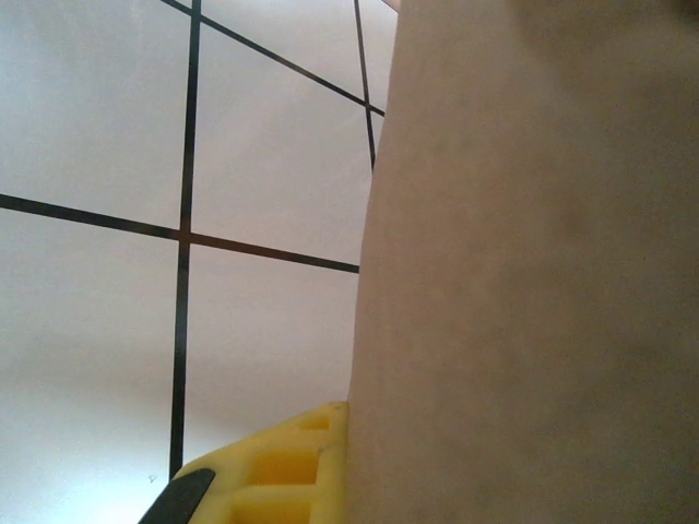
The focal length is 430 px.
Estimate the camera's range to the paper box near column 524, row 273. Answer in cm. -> 4.5 centimetres.
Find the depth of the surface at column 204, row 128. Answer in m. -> It's about 0.167 metres away.
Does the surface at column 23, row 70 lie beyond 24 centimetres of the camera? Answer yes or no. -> no
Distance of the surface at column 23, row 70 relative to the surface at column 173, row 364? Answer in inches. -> I get 3.9 inches.
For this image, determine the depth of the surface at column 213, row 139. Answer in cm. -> Somewhere near 16.8 centimetres.
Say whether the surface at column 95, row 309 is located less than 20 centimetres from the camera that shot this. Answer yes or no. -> yes
